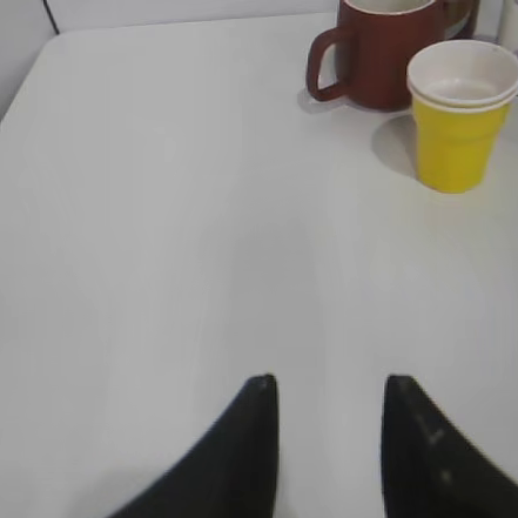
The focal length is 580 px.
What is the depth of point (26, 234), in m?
0.409
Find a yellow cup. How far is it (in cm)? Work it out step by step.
Pixel: (462, 115)
Edges: (465, 40), (465, 190)
Size in pixels = 190 − 40 = 150 px
Physical size ≈ 10.1 cm
Distance = focal length × physical size ÷ size in pixels = 580 × 10.1 ÷ 150 = 39.1 cm
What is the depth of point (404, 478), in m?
0.097
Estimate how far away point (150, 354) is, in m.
0.337
